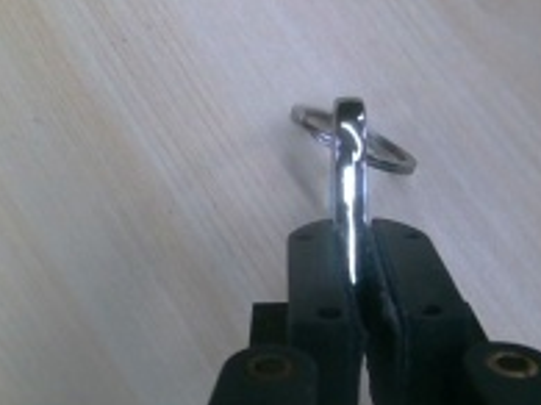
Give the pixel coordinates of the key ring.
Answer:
[350, 145]

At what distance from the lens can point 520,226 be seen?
0.144m

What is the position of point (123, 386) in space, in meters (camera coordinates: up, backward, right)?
(-0.044, -0.144, -0.035)

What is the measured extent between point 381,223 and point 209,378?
6.1 cm

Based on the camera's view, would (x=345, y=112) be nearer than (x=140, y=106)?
Yes

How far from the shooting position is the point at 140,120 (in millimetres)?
151

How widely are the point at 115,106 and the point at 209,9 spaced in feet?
0.110

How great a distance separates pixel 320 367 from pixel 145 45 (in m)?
0.104

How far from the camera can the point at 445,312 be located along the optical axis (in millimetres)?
77

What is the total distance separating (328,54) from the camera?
0.495 ft

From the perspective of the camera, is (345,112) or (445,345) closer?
(445,345)

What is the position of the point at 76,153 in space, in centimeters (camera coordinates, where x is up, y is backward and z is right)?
(1.2, -15.1, -4.7)

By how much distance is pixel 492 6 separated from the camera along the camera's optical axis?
151 mm

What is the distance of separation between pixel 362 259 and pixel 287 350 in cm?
3.1

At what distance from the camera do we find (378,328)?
0.287 ft

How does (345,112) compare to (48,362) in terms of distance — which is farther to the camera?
(48,362)

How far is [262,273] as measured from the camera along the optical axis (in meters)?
0.145

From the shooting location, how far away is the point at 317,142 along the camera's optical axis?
14.8cm
